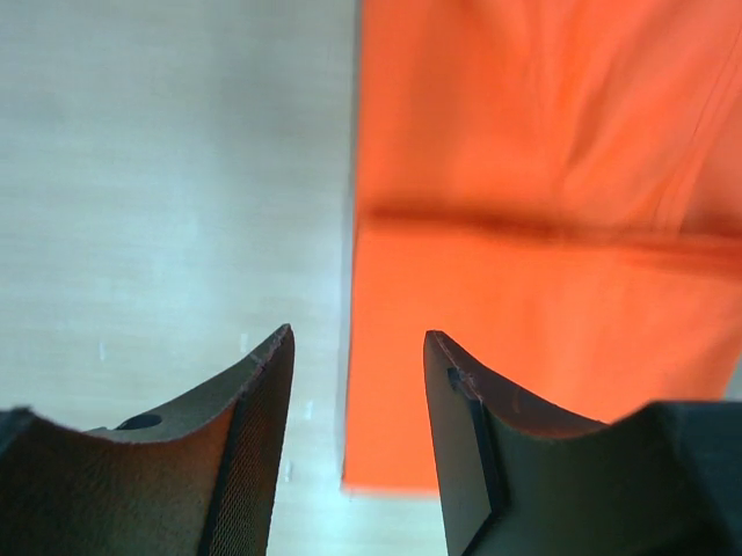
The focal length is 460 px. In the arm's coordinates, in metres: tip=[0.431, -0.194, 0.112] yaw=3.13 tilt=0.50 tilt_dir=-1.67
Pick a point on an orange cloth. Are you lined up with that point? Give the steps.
Orange cloth: at (550, 191)
Spot straight below the gripper: (355, 252)
Error right in the picture ≈ 0.095 m
Error up in the picture ≈ 0.031 m
Picture right, in the arm's axes = (cos(yaw), sin(yaw)) = (cos(3.13), sin(3.13)) = (-1.000, 0.012)
Picture up, in the arm's axes = (-sin(yaw), cos(yaw)) = (-0.012, -1.000)
Move = error right · picture right + error up · picture up = 0.095 · (-1.000, 0.012) + 0.031 · (-0.012, -1.000) = (-0.095, -0.030) m
New position = tip + move = (0.431, -0.194) + (-0.095, -0.030) = (0.336, -0.224) m
Length of the move = √((-0.095)² + (-0.030)²) = 0.100 m
Lined up (within 0.02 m)? 0.100 ≥ 0.02, so no
